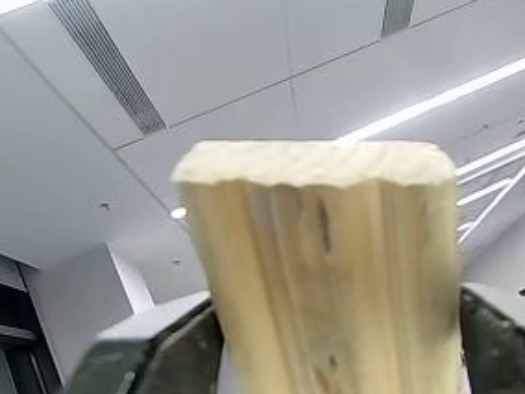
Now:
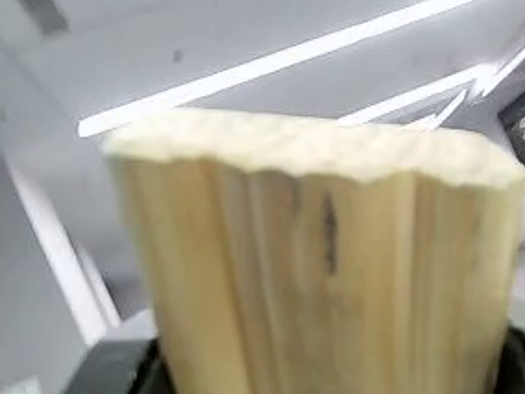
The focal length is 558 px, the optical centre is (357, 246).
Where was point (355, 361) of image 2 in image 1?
moved
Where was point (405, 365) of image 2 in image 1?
moved
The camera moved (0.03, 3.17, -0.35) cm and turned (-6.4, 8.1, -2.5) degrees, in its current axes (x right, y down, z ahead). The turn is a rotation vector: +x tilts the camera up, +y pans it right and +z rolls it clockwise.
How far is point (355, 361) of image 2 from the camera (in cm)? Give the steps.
In image 1: it moved, so can't triangulate
Depth ≈ 6.8 cm
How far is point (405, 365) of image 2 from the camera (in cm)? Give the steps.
In image 1: it moved, so can't triangulate
Depth ≈ 6.8 cm
